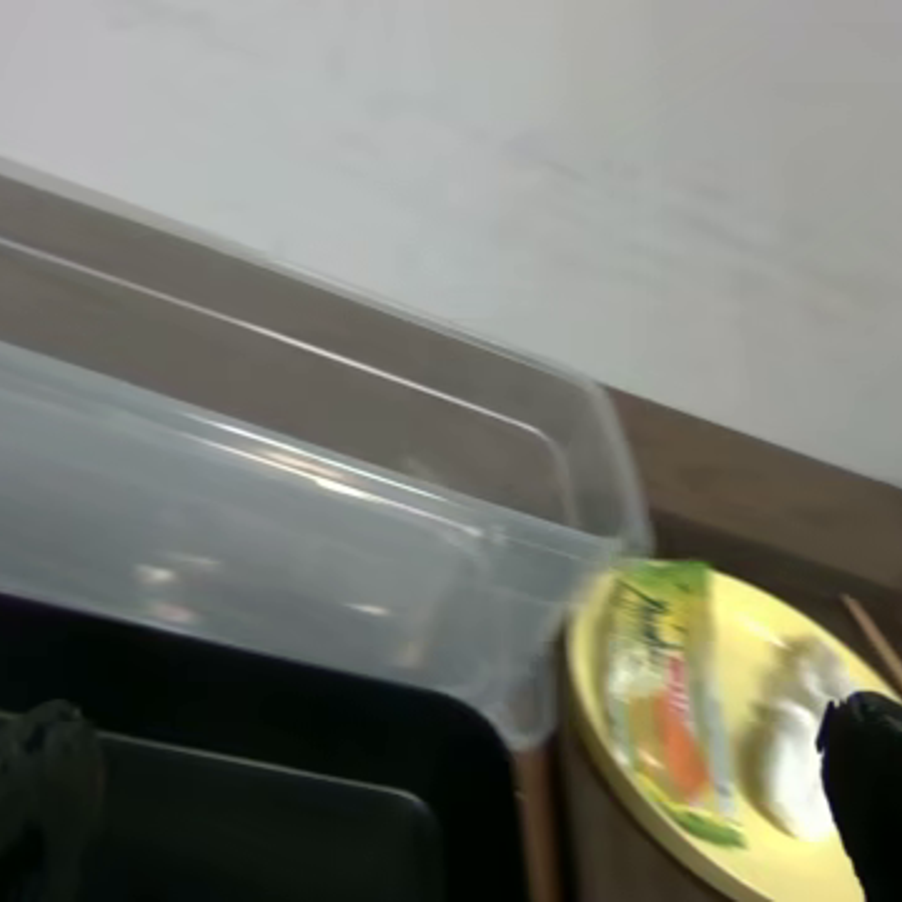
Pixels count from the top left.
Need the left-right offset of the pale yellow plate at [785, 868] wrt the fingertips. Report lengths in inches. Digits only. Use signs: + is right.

4.9

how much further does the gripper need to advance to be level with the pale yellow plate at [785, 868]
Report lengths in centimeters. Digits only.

13.5

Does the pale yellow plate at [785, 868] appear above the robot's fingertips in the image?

no

